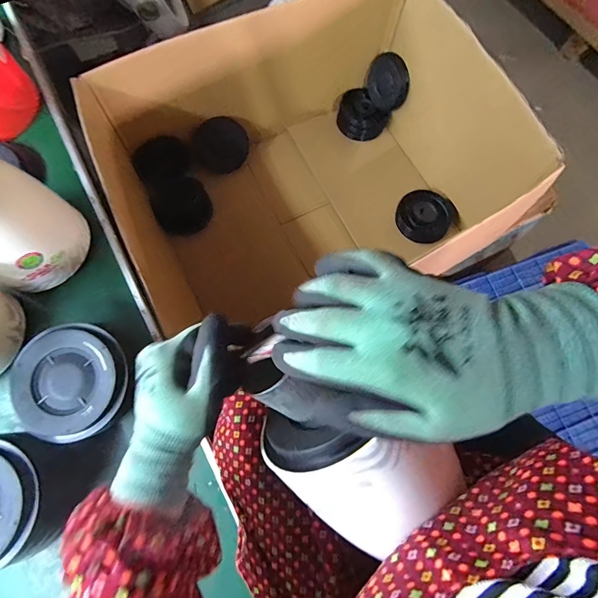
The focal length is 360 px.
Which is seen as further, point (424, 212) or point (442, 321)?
point (424, 212)

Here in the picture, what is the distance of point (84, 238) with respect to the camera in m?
0.566

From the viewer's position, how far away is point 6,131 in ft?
1.980

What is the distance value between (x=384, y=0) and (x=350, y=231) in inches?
23.77

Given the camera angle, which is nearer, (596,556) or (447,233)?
(596,556)

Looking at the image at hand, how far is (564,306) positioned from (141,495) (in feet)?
1.024

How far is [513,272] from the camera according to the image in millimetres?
1054

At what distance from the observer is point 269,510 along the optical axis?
379 millimetres

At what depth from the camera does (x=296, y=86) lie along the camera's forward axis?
1.071 meters

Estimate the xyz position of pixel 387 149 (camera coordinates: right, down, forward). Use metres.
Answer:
(0.287, -0.488, 1.151)

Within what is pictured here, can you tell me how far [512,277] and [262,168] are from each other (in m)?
0.798

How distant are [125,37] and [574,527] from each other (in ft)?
4.923

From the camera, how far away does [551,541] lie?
219mm

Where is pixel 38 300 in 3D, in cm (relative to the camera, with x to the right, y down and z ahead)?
(-40.4, 0.1, 56.0)

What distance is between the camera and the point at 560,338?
0.630 feet

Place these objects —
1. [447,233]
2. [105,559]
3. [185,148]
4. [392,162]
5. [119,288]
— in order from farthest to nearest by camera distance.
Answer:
[392,162], [447,233], [185,148], [119,288], [105,559]

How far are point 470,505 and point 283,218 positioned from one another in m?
0.847

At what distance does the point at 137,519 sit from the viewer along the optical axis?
268 mm

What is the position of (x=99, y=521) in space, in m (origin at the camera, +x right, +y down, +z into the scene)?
(-0.142, 0.158, 0.264)

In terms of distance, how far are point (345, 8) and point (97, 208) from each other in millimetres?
878

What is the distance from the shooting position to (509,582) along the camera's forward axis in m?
0.215

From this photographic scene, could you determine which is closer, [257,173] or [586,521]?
[586,521]

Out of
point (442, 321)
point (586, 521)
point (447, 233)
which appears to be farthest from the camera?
point (447, 233)
